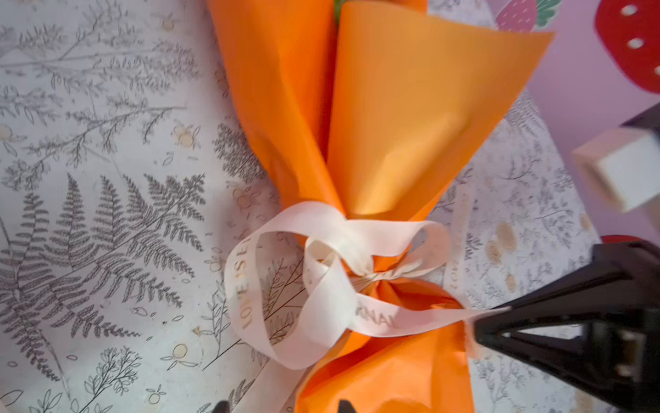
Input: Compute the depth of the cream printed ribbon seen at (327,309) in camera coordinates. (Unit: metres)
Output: 0.162 m
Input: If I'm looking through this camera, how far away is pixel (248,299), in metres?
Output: 0.208 m
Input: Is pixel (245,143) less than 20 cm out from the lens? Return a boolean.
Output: false
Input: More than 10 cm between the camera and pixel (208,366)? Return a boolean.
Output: true
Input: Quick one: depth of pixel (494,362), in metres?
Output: 0.332 m
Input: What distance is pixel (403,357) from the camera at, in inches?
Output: 6.9 in
